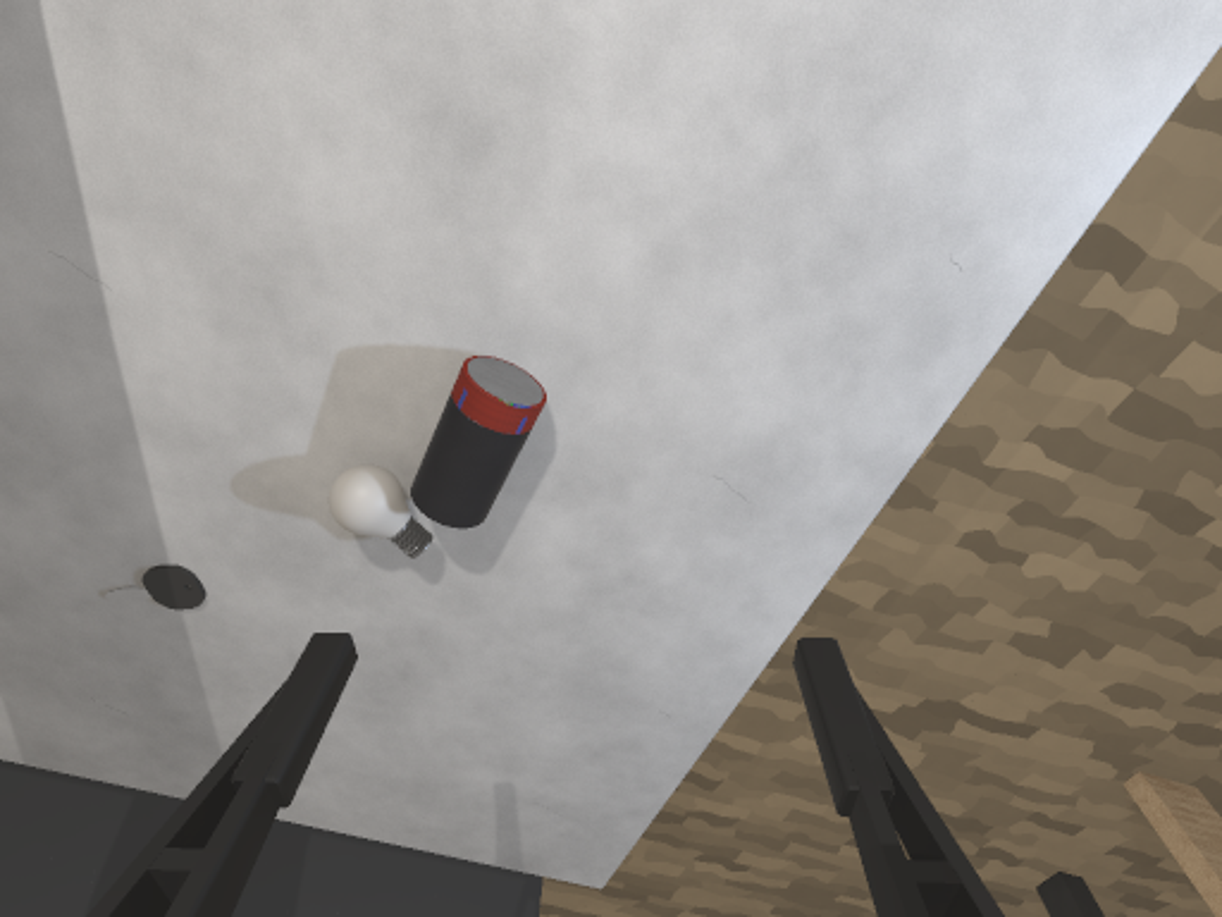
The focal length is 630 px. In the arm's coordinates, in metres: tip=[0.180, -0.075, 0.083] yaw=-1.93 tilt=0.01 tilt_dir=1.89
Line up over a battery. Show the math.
Battery: pixel (476, 440)
Going straight down, the gripper lands at: (598, 399)
Error right in the picture ≈ -0.042 m
Error up in the picture ≈ -0.001 m
Picture right, in the arm's axes = (cos(yaw), sin(yaw)) = (cos(-1.93), sin(-1.93)) = (-0.352, -0.936)
Picture up, in the arm's axes = (-sin(yaw), cos(yaw)) = (0.936, -0.352)
Move = error right × picture right + error up × picture up = -0.042 × (-0.352, -0.936) + (-0.001) × (0.936, -0.352) = (0.014, 0.040) m
Target = tip + move = (0.180, -0.075) + (0.014, 0.040) = (0.194, -0.035) m
Length of the move = √(0.014² + 0.040²) = 0.042 m
Lined up to begin with (within 0.02 m)? 0.042 ≥ 0.02, so no
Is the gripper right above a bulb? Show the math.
Bulb: pixel (375, 507)
Going straight down, the gripper lands at: (598, 399)
Error right in the picture ≈ -0.088 m
Error up in the picture ≈ -0.036 m
Picture right, in the arm's axes = (cos(yaw), sin(yaw)) = (cos(-1.93), sin(-1.93)) = (-0.352, -0.936)
Picture up, in the arm's axes = (-sin(yaw), cos(yaw)) = (0.936, -0.352)
Move = error right × picture right + error up × picture up = -0.088 × (-0.352, -0.936) + (-0.036) × (0.936, -0.352) = (-0.003, 0.095) m
Target = tip + move = (0.180, -0.075) + (-0.003, 0.095) = (0.177, 0.020) m
Length of the move = √((-0.003)² + 0.095²) = 0.095 m
Lined up (within 0.02 m)? 0.095 ≥ 0.02, so no
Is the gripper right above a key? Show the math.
Key: pixel (165, 588)
Going straight down, the gripper lands at: (598, 399)
Error right in the picture ≈ -0.212 m
Error up in the picture ≈ -0.103 m
Picture right, in the arm's axes = (cos(yaw), sin(yaw)) = (cos(-1.93), sin(-1.93)) = (-0.352, -0.936)
Picture up, in the arm's axes = (-sin(yaw), cos(yaw)) = (0.936, -0.352)
Move = error right × picture right + error up × picture up = -0.212 × (-0.352, -0.936) + (-0.103) × (0.936, -0.352) = (-0.022, 0.235) m
Target = tip + move = (0.180, -0.075) + (-0.022, 0.235) = (0.158, 0.160) m
Length of the move = √((-0.022)² + 0.235²) = 0.236 m
Lined up (within 0.02 m)? 0.236 ≥ 0.02, so no
